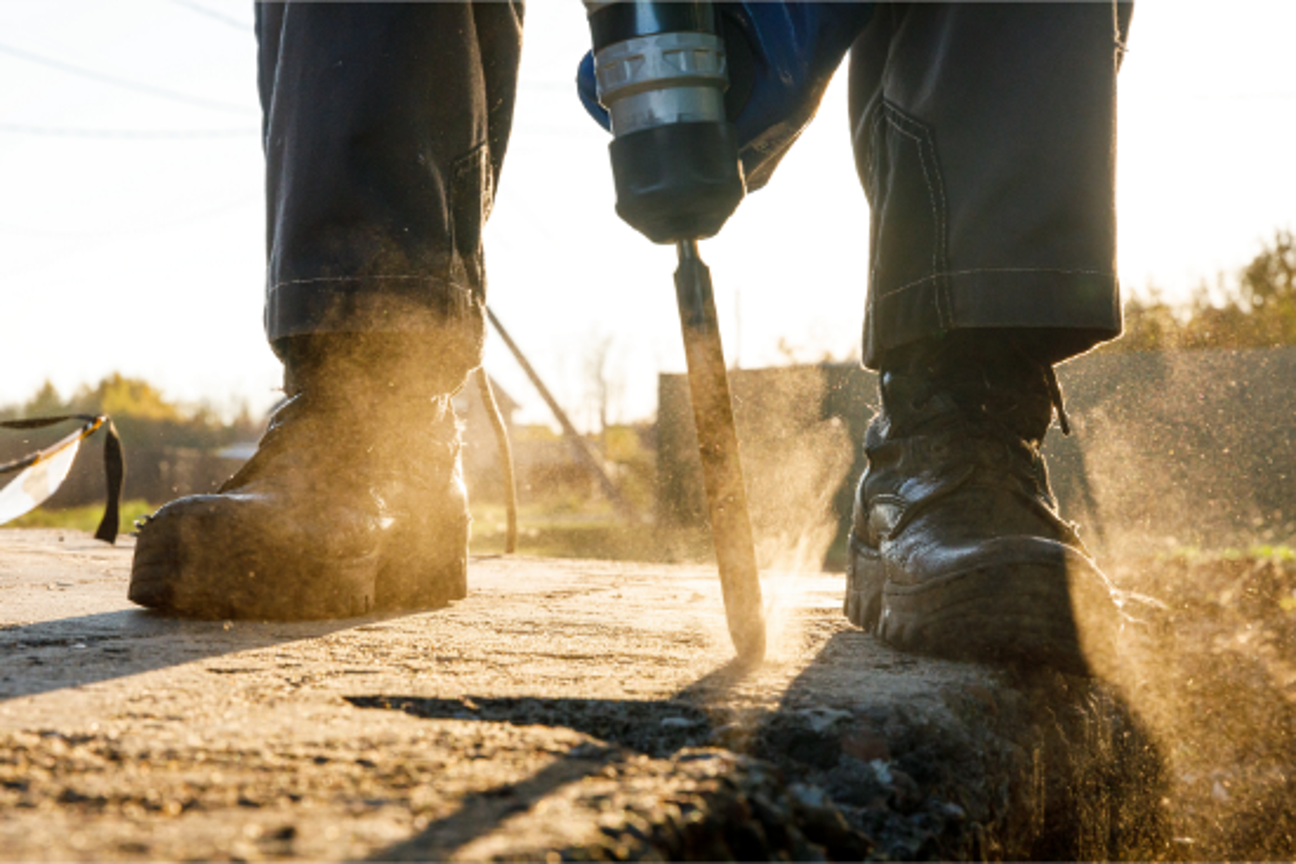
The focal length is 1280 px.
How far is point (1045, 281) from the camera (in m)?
0.864
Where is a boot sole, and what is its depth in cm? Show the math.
Location: (993, 613)
Endpoints: (847, 601), (1115, 622)
Apparent size = √((1115 − 847)² + (622 − 601)²) = 269 px
True size ≈ 15.7 cm
Depth = focal length × true size / apparent size = 1280 × 15.7 / 269 = 74.7 cm
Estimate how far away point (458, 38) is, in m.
0.982
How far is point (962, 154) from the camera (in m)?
0.882
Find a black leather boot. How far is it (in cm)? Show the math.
Location: (326, 500)
Endpoints: (166, 610), (460, 380)
Apparent size = √((460 − 166)² + (610 − 380)²) = 373 px
True size ≈ 27.8 cm
Depth = focal length × true size / apparent size = 1280 × 27.8 / 373 = 95.4 cm
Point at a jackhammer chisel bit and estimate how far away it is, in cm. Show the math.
Location: (722, 453)
Endpoints: (684, 241), (755, 655)
Apparent size = √((755 − 684)² + (655 − 241)²) = 420 px
True size ≈ 24.1 cm
Depth = focal length × true size / apparent size = 1280 × 24.1 / 420 = 73.4 cm
